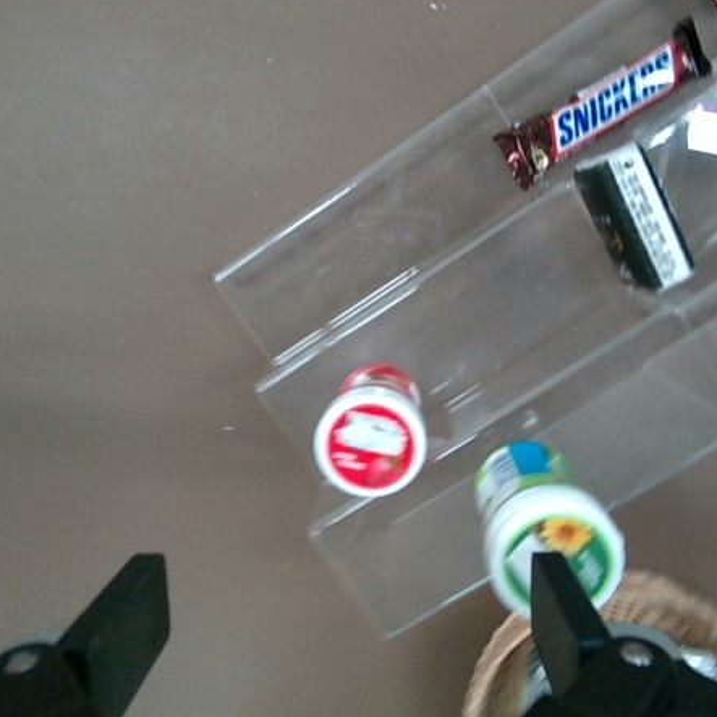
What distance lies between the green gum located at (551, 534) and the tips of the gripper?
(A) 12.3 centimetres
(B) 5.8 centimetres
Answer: (A)
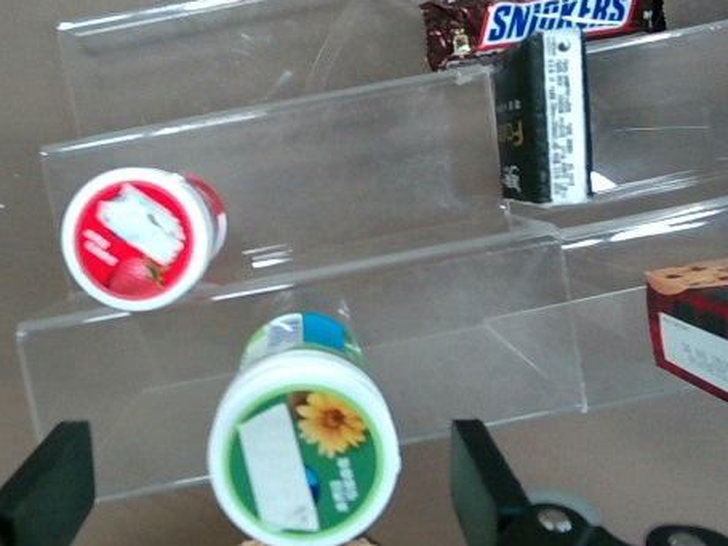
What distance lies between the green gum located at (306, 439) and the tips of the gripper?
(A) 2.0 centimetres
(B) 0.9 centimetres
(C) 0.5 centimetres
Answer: (A)
